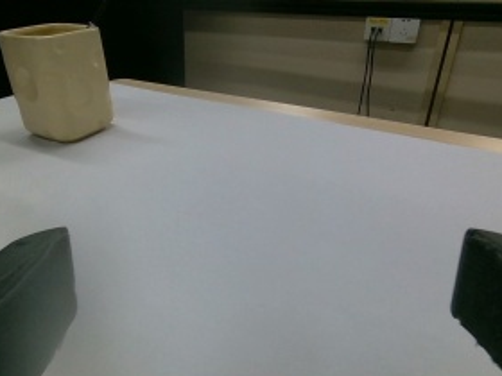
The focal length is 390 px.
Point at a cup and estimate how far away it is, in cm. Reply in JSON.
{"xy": [54, 61], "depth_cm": 37.3}
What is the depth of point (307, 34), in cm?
145.9
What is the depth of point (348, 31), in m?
1.380
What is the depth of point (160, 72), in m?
1.393
